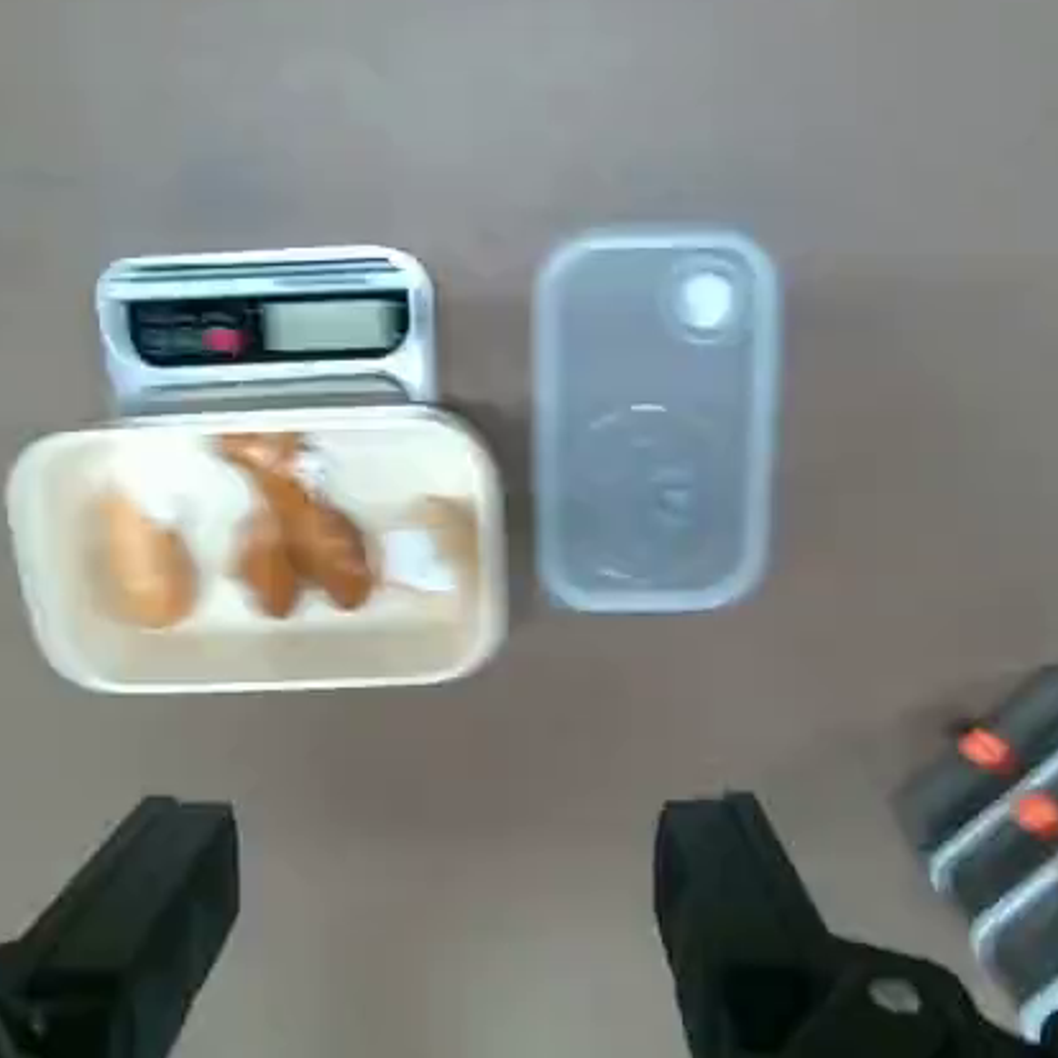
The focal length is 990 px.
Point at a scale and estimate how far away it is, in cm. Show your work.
Pixel: (307, 325)
Endpoints: (104, 337), (433, 322)
Size in the image = √((433 − 104)² + (337 − 322)²) = 329 px
Physical size ≈ 15.4 cm
Distance = focal length × physical size / size in the image = 990 × 15.4 / 329 = 46.3 cm
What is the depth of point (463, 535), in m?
0.442
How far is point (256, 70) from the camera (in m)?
0.438
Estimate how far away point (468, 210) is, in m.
0.456
